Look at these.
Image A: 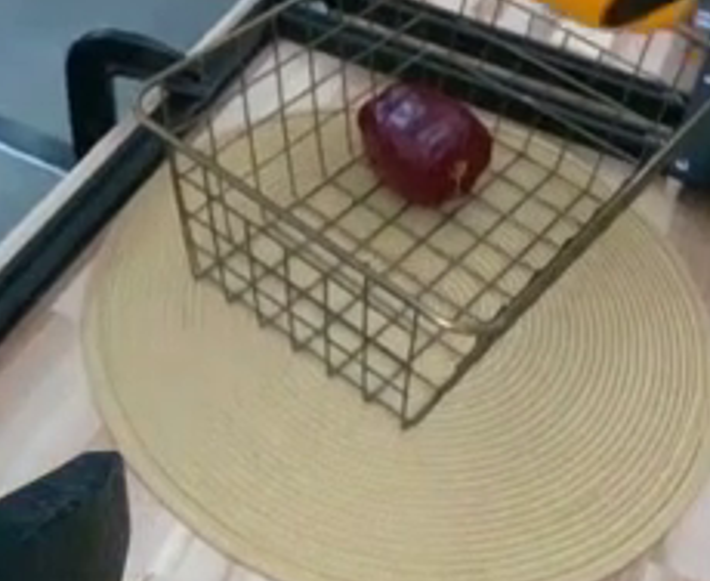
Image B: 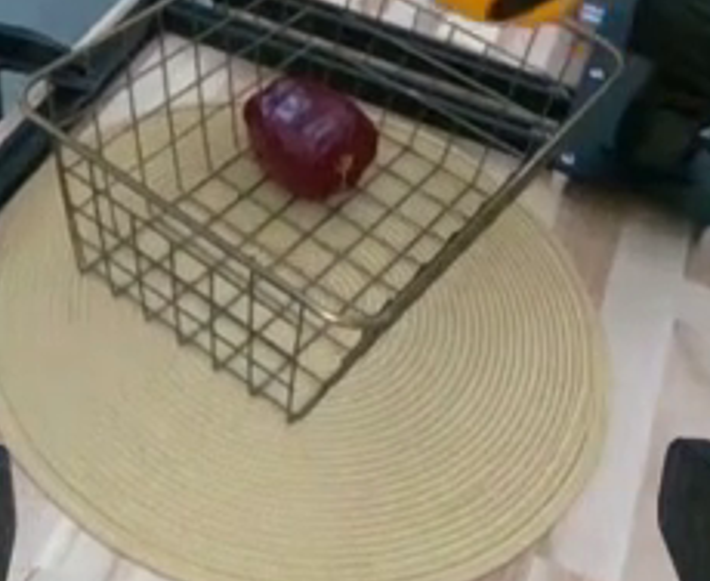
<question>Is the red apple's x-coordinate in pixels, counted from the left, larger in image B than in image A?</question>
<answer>No.</answer>
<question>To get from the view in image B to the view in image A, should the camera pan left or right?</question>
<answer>Left.</answer>
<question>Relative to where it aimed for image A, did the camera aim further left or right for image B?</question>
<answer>Right.</answer>
